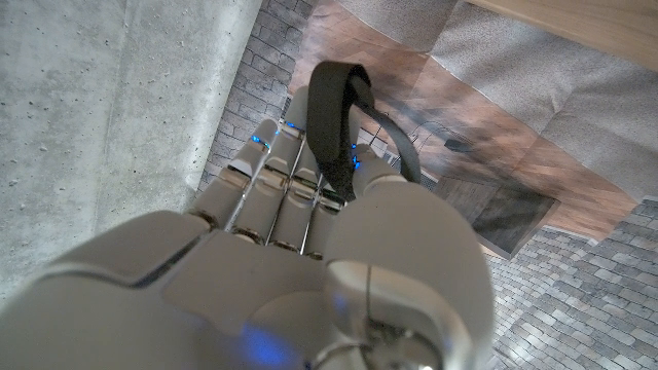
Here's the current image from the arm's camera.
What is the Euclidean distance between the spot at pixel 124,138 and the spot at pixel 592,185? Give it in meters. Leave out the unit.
0.783

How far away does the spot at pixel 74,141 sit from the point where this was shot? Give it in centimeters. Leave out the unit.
33.6

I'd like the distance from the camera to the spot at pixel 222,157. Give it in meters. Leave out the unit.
0.553

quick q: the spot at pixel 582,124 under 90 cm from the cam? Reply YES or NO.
YES

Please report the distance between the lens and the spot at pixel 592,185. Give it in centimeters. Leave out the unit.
36.5

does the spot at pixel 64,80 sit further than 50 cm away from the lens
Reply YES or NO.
NO

